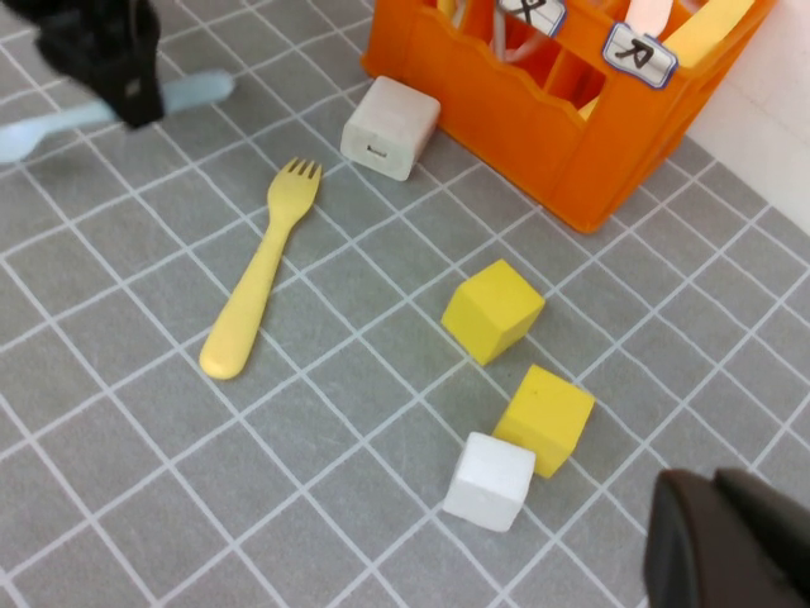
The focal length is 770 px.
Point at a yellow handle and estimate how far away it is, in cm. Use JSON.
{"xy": [229, 345], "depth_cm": 39.1}
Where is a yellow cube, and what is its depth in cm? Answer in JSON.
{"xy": [494, 307], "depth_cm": 40.1}
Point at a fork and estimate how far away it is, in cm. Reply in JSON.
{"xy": [294, 189], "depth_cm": 45.3}
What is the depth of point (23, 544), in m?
0.330
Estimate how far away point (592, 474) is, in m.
0.402
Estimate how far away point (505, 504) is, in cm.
34.9
